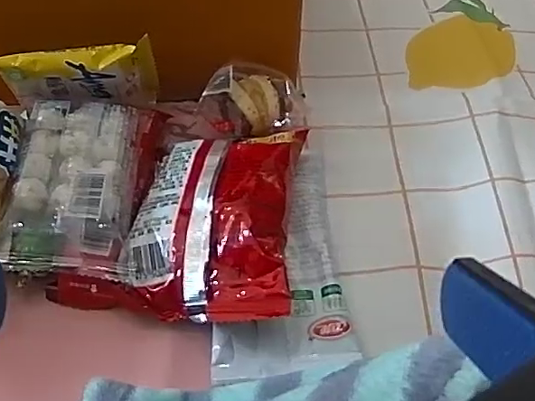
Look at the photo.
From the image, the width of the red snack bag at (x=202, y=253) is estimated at 7.0 centimeters.
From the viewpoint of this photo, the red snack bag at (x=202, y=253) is 28.8 centimeters away.
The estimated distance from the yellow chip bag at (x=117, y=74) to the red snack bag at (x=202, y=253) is 11.1 centimeters.
